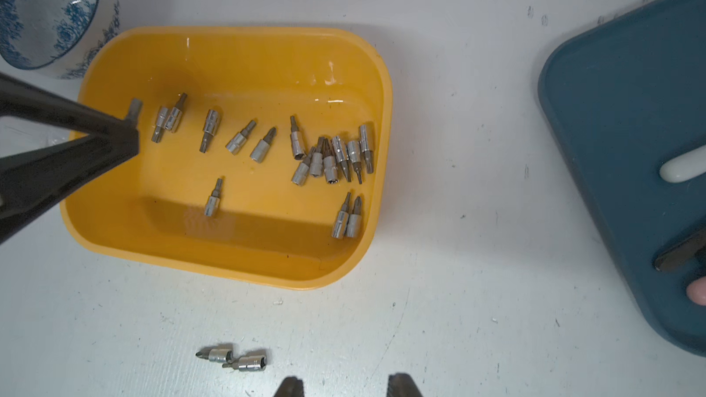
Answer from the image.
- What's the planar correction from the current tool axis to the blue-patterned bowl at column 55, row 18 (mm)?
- left by 277 mm, up by 120 mm
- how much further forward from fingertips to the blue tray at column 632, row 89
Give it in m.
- 0.176 m
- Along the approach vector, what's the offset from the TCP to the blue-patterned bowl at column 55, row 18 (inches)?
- 11.5 in
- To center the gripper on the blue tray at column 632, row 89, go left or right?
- right
